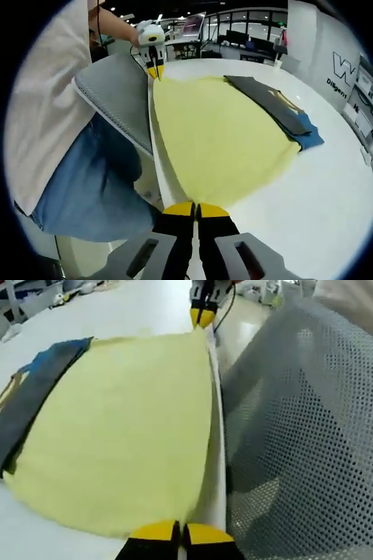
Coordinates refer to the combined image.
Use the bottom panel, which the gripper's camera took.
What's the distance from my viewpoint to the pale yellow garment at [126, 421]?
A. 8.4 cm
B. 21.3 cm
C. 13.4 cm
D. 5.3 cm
B. 21.3 cm
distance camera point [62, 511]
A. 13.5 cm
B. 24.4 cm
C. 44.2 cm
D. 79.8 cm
A. 13.5 cm
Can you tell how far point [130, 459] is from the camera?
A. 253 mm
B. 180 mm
B. 180 mm
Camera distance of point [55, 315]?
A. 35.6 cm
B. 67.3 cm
B. 67.3 cm
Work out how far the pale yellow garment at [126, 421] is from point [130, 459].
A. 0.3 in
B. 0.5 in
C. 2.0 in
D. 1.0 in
C. 2.0 in
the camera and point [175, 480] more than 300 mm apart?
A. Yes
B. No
B. No
